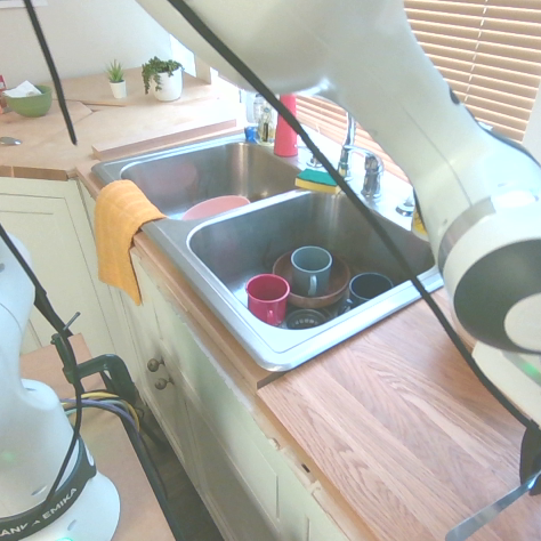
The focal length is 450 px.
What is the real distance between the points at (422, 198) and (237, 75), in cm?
19.6
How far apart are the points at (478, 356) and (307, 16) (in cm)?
36.8
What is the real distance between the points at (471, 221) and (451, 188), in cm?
5.0
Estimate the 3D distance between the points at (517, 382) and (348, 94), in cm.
29.4
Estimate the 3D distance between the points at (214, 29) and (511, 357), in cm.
36.6
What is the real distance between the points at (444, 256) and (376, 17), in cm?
15.6
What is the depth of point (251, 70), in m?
0.197
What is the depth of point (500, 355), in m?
0.412
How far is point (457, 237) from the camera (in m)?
0.284
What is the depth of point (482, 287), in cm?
25.4
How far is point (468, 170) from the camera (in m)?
0.319
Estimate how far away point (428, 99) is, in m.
0.301
